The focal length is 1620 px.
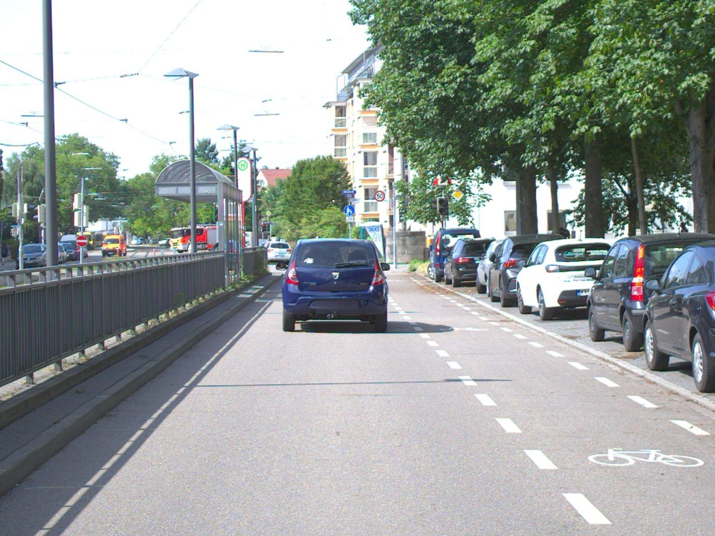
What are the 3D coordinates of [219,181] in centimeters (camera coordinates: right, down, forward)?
(-325, -202, 3824)

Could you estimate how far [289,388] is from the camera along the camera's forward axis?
53.5 ft

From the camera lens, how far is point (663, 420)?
1386cm

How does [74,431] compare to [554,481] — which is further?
[74,431]

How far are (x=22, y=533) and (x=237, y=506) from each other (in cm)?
140

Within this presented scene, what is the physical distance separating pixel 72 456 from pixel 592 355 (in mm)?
11108

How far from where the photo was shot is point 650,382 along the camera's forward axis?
17.5 m

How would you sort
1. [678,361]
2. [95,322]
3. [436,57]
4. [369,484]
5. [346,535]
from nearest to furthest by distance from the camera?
1. [346,535]
2. [369,484]
3. [95,322]
4. [678,361]
5. [436,57]

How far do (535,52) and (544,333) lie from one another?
9.18 meters

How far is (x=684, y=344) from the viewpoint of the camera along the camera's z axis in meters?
17.3

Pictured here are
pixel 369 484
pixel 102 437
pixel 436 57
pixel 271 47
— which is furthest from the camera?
pixel 271 47

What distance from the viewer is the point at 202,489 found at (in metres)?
9.81

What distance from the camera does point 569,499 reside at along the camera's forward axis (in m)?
9.73

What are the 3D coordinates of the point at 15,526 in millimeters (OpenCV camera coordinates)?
(-1813, 1363, 8614)

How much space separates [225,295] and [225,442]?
21.3 metres

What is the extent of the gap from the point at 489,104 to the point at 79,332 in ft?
99.7

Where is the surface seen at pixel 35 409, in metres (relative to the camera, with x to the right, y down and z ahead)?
(-2.45, 1.07, 12.34)

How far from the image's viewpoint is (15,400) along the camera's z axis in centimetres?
1240

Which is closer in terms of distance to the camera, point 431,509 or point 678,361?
point 431,509

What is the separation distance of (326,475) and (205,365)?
8461 millimetres

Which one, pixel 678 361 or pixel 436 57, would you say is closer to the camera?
pixel 678 361

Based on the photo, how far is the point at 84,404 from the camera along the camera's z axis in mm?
13334

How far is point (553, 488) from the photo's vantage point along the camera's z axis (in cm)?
1009
